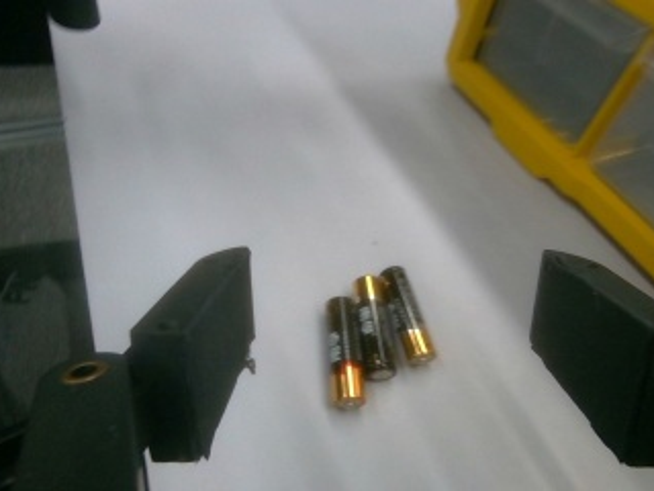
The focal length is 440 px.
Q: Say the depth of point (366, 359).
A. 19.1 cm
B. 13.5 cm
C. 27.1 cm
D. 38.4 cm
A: A
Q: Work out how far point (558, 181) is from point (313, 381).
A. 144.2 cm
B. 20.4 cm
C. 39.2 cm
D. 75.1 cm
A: B
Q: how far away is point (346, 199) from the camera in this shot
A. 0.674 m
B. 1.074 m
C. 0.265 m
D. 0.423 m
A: C
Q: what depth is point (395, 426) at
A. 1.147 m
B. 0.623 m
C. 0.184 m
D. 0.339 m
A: C
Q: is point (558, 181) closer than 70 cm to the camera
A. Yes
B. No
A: A
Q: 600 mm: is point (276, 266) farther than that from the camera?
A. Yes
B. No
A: B
